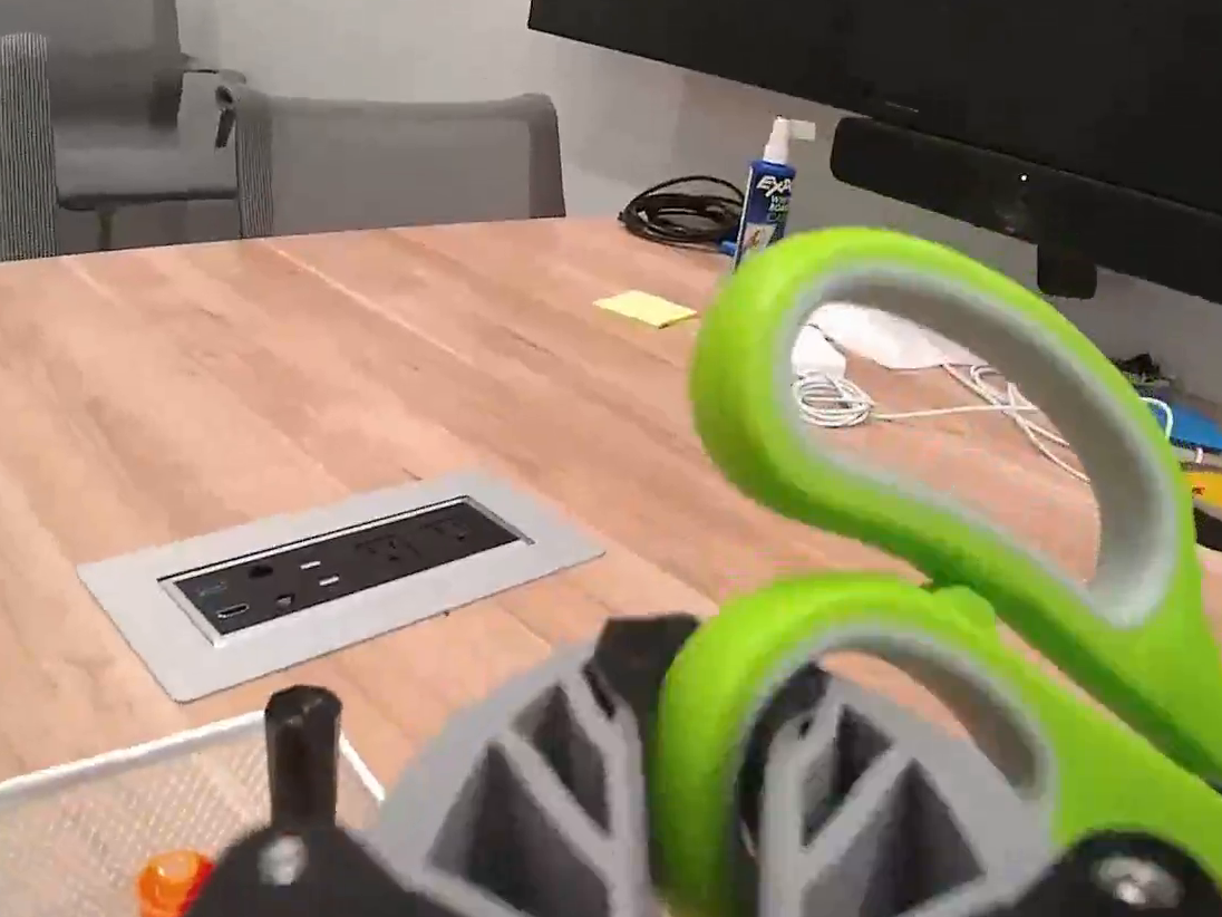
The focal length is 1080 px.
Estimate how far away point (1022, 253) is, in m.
1.228
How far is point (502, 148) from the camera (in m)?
1.349
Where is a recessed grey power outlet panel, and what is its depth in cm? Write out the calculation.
Location: (342, 570)
Endpoints: (125, 636), (567, 523)
Span in pixels = sqrt((567 - 125)^2 + (636 - 523)^2) = 456 px
Real span: about 24.2 cm
Distance = focal length * real span / span in pixels = 1080 * 24.2 / 456 = 57.3 cm
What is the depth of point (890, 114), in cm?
117.5
